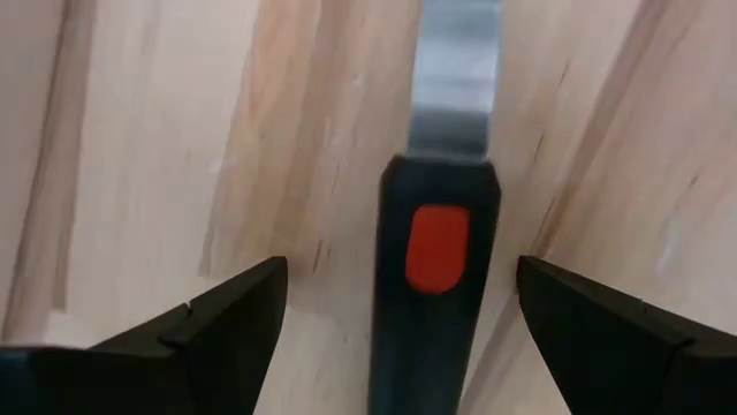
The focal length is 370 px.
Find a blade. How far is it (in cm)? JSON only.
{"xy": [454, 78], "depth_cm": 8.2}
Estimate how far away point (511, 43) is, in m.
0.095
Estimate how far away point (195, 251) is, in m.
0.113
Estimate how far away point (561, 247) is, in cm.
10.5
